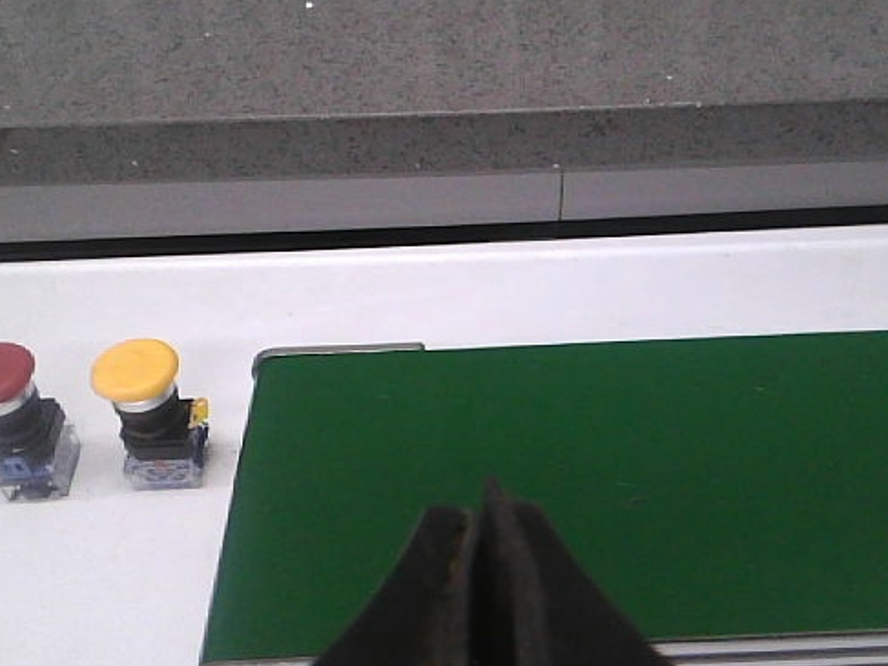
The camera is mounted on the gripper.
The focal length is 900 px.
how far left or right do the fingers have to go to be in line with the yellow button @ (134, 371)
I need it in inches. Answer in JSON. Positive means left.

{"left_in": 5.8}

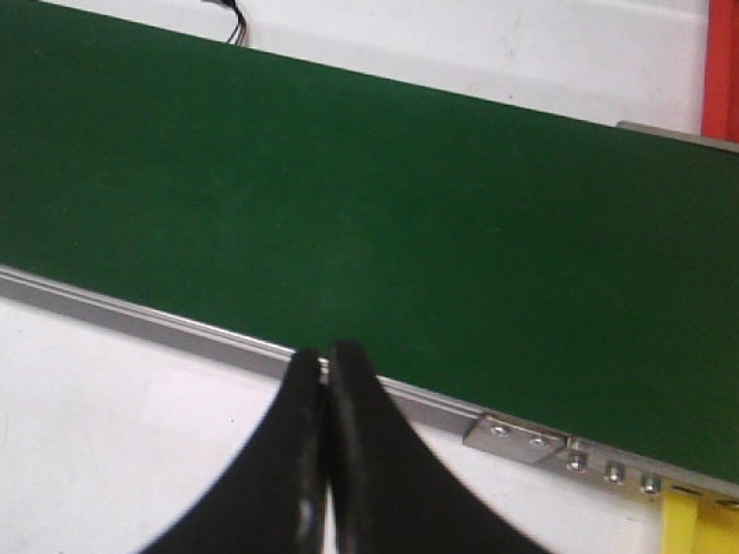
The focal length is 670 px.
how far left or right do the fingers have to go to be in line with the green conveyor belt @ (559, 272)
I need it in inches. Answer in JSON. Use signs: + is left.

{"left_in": -3.9}

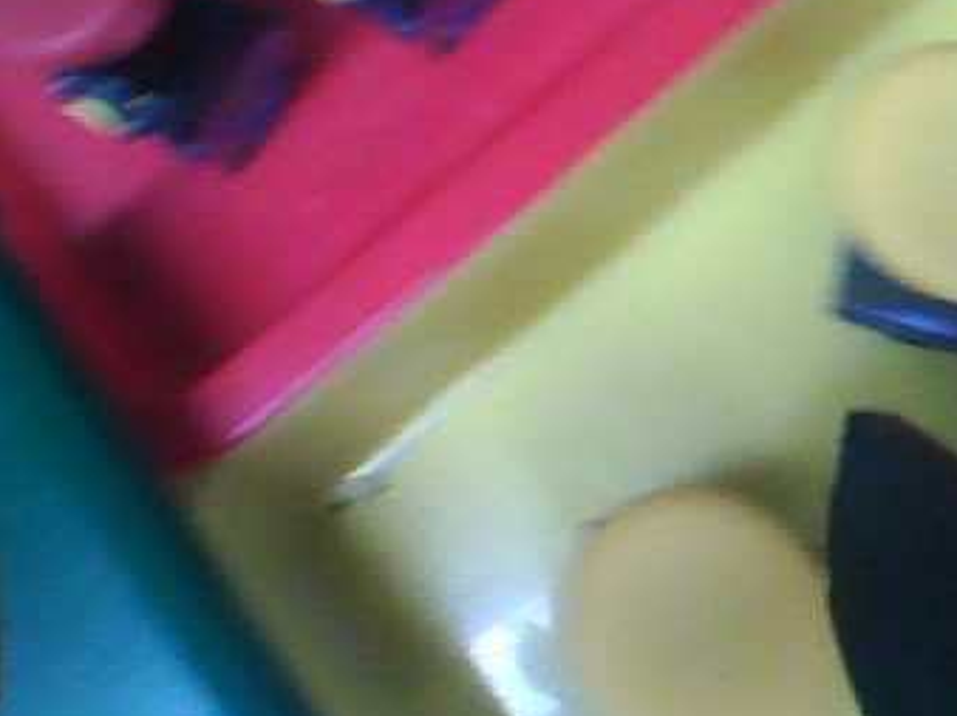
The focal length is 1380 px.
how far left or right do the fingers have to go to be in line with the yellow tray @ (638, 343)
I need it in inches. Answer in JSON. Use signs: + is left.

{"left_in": -1.8}

